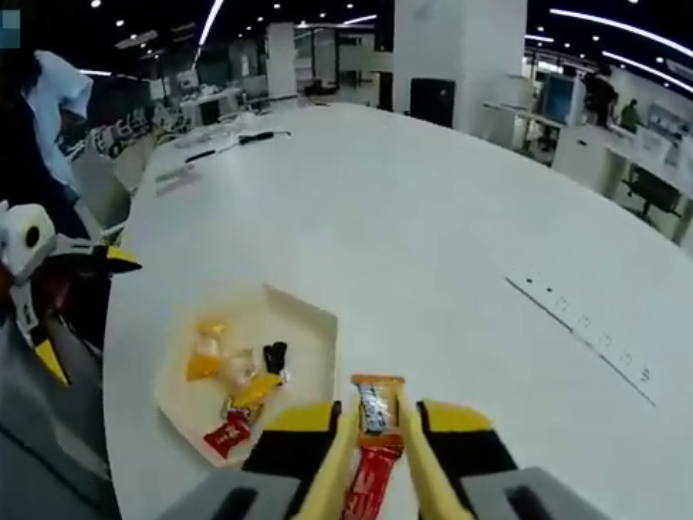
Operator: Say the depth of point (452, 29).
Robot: 200.6 cm
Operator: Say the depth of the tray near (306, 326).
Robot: 33.3 cm
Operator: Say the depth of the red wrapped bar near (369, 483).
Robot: 19.1 cm
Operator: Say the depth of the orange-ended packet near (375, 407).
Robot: 11.6 cm
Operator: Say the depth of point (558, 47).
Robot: 384.3 cm
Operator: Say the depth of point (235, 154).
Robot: 93.6 cm
